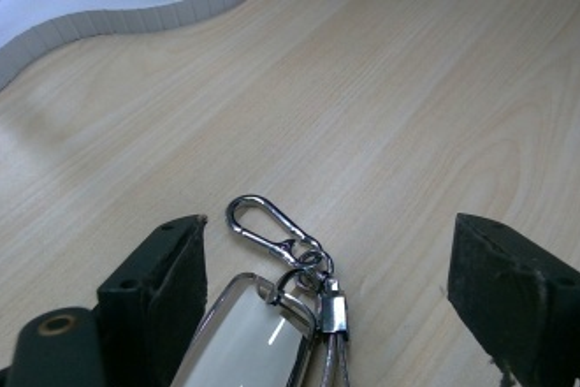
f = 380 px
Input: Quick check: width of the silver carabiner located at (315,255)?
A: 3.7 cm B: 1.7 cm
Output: B
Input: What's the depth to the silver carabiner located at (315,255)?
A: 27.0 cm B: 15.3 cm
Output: B
